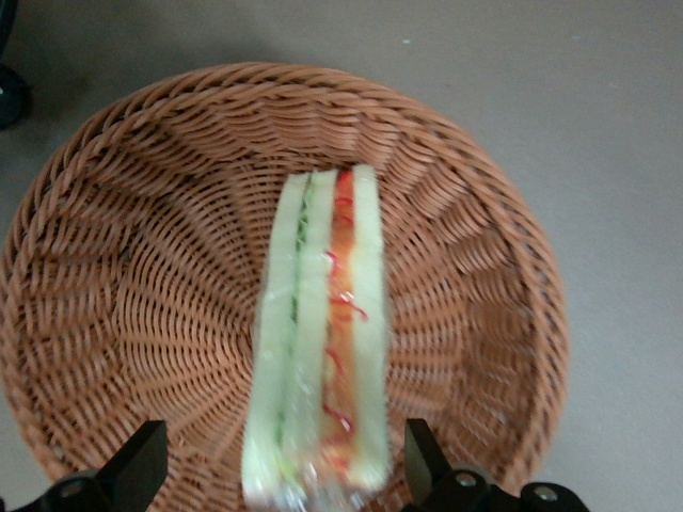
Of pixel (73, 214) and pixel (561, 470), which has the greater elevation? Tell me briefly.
Of pixel (73, 214) and pixel (561, 470), pixel (73, 214) is higher.

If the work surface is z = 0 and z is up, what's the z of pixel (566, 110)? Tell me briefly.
Relative to the work surface, the height of pixel (566, 110) is 0.000 metres.

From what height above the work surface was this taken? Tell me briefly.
The camera is 0.244 metres above the work surface.

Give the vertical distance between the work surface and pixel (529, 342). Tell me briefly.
Pixel (529, 342) is 0.038 metres above the work surface.

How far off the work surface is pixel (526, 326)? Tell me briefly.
Pixel (526, 326) is 0.035 metres above the work surface.

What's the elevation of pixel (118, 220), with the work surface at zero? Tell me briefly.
Relative to the work surface, the height of pixel (118, 220) is 0.023 metres.

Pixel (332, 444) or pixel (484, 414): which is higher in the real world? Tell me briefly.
Of pixel (332, 444) and pixel (484, 414), pixel (332, 444) is higher.

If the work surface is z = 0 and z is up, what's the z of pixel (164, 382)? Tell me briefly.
Pixel (164, 382) is 0.020 metres above the work surface.

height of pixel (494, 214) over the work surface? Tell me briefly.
Measured up from the work surface, pixel (494, 214) is at 0.039 metres.

